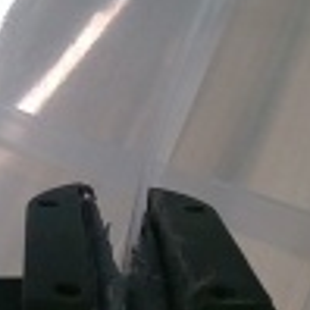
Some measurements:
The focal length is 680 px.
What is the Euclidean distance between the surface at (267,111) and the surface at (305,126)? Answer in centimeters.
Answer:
1.8 centimeters
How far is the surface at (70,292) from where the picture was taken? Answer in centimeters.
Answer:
8.3 centimeters
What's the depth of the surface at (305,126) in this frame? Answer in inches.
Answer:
12.5 inches
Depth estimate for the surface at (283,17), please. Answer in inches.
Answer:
13.4 inches
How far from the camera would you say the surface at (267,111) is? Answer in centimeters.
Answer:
32.1 centimeters
